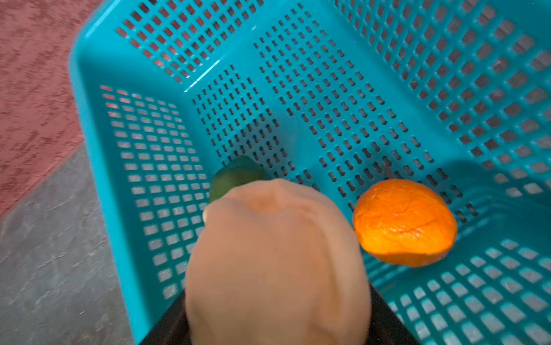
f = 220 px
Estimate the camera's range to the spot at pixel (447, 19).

12.5 cm

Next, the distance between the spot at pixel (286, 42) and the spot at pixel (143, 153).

18.1 cm

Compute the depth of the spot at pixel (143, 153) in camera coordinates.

19.6 cm

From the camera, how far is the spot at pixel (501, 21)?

10.4 cm

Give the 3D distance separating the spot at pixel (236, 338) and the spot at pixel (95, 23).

26.4 cm

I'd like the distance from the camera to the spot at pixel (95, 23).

19.5 cm

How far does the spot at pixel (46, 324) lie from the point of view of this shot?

32.1 cm

